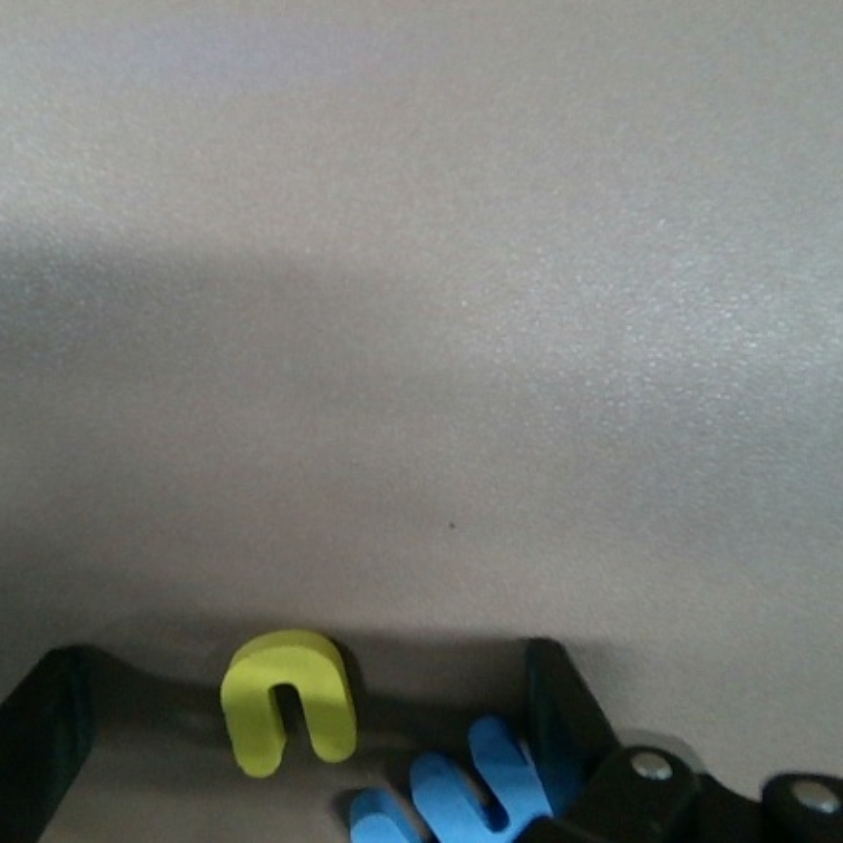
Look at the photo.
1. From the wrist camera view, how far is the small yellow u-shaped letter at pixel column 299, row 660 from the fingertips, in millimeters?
28 mm
